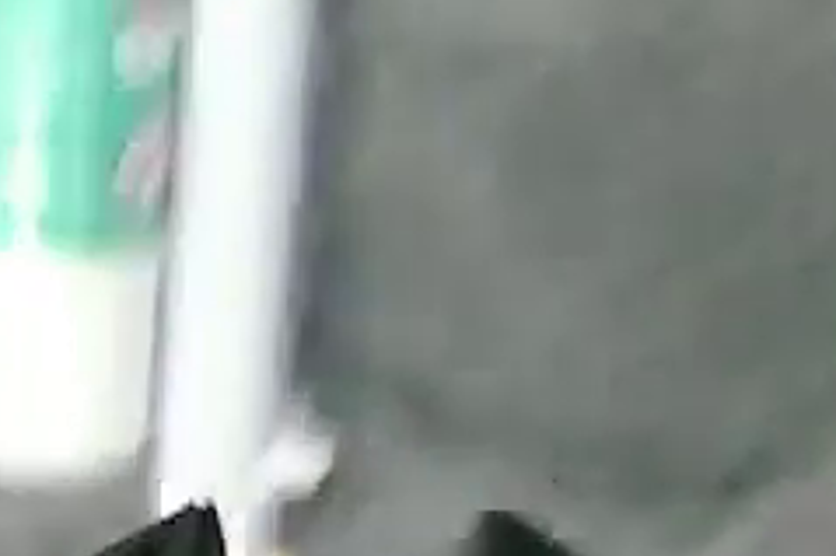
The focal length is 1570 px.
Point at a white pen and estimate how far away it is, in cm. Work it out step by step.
Pixel: (239, 445)
Opposite edges: (158, 398), (297, 406)
Span in pixels = sqrt((297 - 158)^2 + (406 - 398)^2) = 139 px
Physical span ≈ 1.5 cm
Depth = focal length * physical span / span in pixels = 1570 * 1.5 / 139 = 16.9 cm
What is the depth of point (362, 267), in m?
0.160
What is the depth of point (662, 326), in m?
0.161
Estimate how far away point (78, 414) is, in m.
0.156
